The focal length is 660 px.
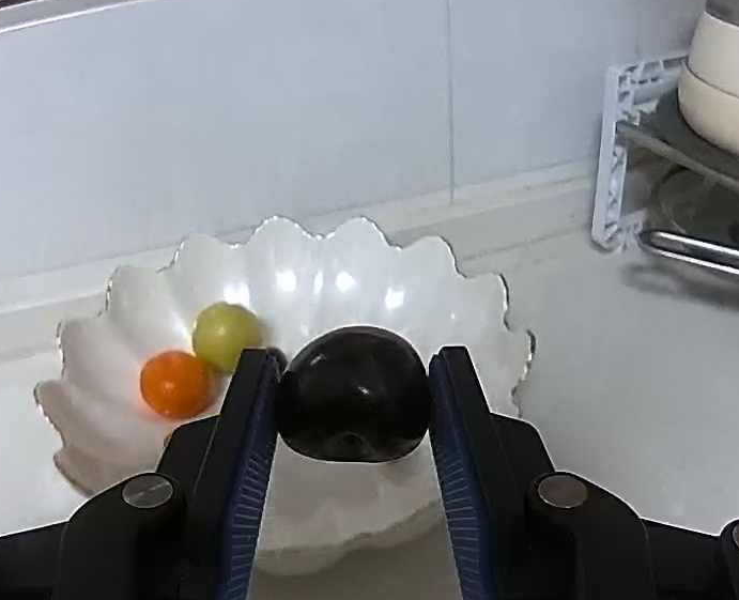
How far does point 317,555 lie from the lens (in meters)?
0.273

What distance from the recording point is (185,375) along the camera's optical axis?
40.2 cm

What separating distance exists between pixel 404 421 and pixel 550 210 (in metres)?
0.483

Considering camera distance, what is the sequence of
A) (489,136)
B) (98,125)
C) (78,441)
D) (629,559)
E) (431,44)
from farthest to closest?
(489,136) → (431,44) → (98,125) → (78,441) → (629,559)

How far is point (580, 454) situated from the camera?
0.379 m

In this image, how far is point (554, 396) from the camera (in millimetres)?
422

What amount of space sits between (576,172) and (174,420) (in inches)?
15.78

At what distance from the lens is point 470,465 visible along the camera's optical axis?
0.092m

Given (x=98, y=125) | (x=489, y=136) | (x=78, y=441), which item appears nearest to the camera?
(x=78, y=441)

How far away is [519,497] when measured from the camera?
8.4 cm

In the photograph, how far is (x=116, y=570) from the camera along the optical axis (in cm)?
6.8

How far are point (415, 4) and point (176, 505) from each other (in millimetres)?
439

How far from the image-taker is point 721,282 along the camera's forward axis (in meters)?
0.503

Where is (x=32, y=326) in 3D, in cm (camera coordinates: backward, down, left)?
(-47.0, 2.9, 26.2)

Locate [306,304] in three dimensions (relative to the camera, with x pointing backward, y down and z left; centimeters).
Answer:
(-48.2, 0.3, 4.6)

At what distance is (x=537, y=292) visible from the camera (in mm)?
519

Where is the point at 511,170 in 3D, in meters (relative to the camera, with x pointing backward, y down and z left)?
(-0.550, -0.109, -0.123)

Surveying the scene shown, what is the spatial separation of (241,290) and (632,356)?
28.8 centimetres

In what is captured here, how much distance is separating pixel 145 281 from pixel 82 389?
0.099m

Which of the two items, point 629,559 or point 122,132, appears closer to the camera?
point 629,559

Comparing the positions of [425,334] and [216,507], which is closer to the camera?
[216,507]

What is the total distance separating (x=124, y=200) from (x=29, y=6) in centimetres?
16.1

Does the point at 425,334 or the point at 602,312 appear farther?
the point at 602,312
